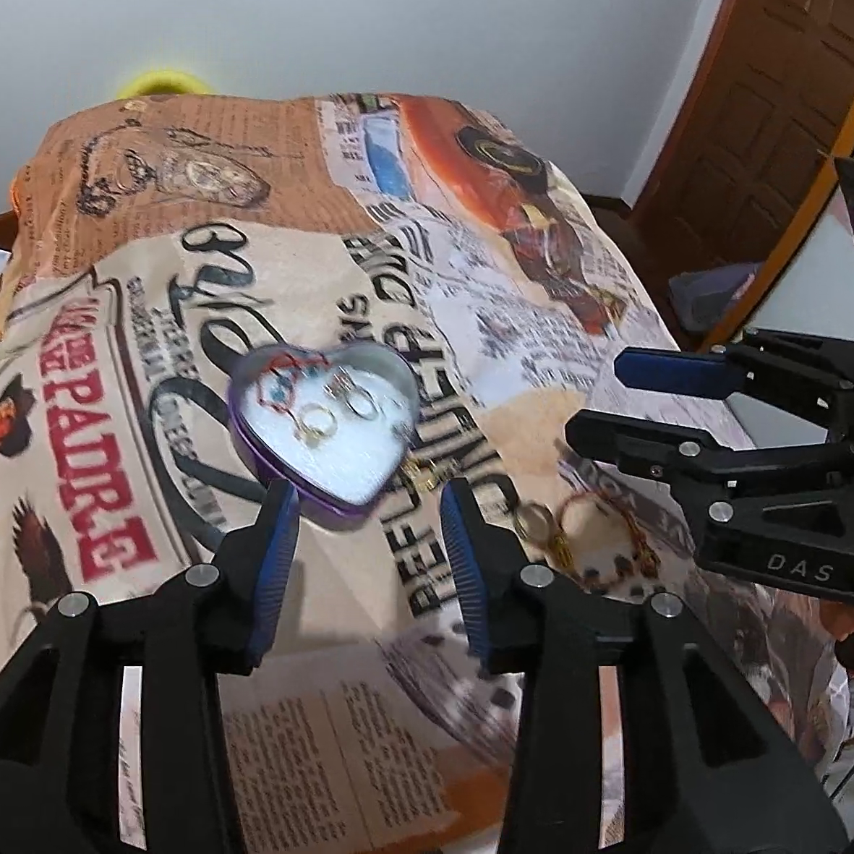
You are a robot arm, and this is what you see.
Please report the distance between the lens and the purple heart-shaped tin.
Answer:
20.5 centimeters
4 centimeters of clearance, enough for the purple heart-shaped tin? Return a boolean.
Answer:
false
